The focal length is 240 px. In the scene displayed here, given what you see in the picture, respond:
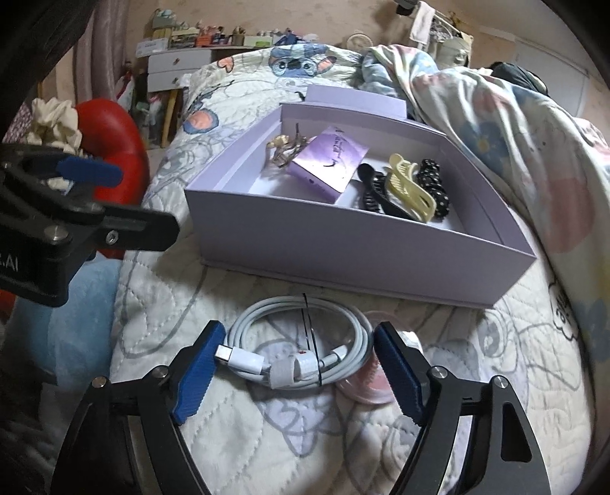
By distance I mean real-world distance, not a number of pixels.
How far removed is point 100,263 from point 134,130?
69.3 centimetres

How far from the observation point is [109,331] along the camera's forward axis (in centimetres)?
13.1

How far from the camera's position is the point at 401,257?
115 millimetres

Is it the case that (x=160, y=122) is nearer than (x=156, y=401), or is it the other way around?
(x=156, y=401)

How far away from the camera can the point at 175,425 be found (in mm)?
51

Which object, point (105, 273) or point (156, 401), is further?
point (105, 273)

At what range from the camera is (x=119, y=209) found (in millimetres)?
67

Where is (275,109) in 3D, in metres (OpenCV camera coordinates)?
(-0.030, -0.176, 0.234)

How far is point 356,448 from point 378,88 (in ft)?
2.550

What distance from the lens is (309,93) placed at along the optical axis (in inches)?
16.35

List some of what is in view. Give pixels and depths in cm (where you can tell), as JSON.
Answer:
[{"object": "pink round compact", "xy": [366, 388], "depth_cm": 10.5}, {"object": "gold clip", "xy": [282, 149], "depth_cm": 21.9}, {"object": "rumpled floral duvet", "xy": [515, 126]}, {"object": "coiled white charging cable", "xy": [244, 358]}, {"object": "open lilac box", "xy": [343, 244], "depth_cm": 11.6}, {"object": "small purple carton", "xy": [328, 164], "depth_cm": 19.2}]

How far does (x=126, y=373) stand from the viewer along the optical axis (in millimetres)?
91

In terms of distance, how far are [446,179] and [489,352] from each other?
20.2cm

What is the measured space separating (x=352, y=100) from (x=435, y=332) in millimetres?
477

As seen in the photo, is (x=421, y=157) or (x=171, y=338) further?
(x=421, y=157)

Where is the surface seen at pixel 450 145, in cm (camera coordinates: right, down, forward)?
(18.4, -14.1, 22.0)

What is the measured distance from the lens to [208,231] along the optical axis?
0.413ft

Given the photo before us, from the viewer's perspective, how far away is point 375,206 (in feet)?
0.624
